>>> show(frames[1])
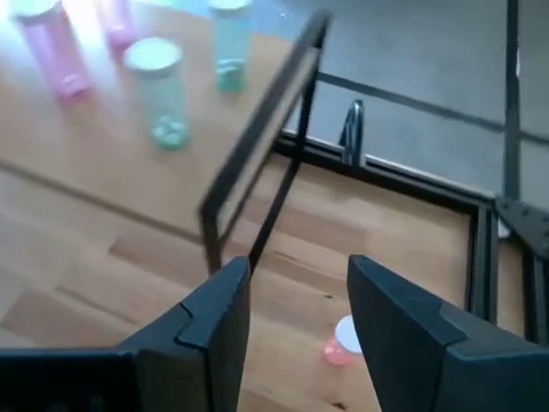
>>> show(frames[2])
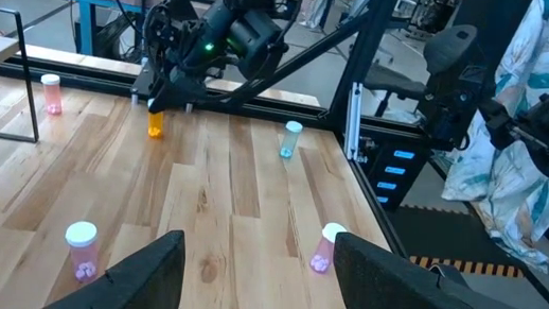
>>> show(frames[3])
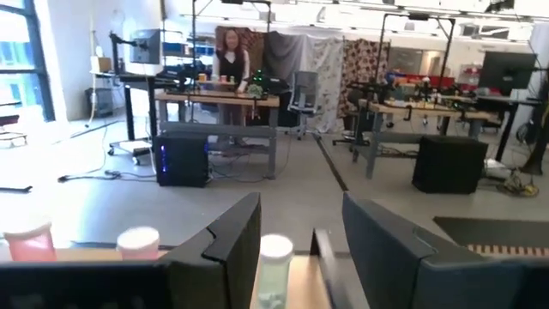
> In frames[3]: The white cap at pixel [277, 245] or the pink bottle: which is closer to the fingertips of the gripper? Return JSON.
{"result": "white cap"}
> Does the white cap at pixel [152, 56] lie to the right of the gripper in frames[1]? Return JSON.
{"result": false}
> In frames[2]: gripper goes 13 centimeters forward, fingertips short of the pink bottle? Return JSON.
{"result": true}
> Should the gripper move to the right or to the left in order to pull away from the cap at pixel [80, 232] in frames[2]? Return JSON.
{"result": "right"}
